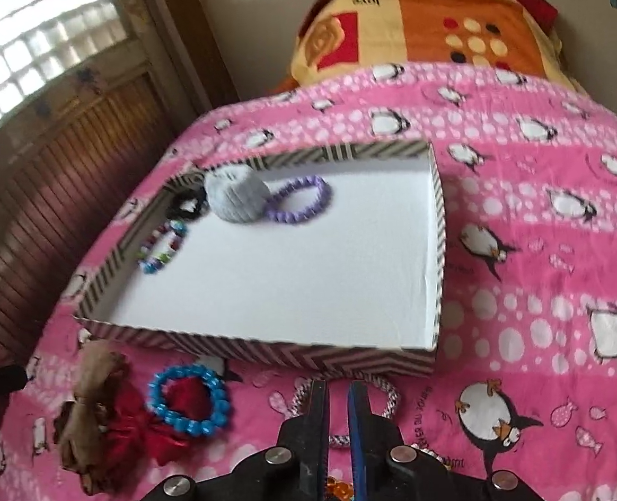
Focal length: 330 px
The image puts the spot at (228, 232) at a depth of 0.329 meters.
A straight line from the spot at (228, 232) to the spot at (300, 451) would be 0.277 meters long.
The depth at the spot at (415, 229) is 0.260 meters.
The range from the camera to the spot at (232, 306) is 0.256 meters.
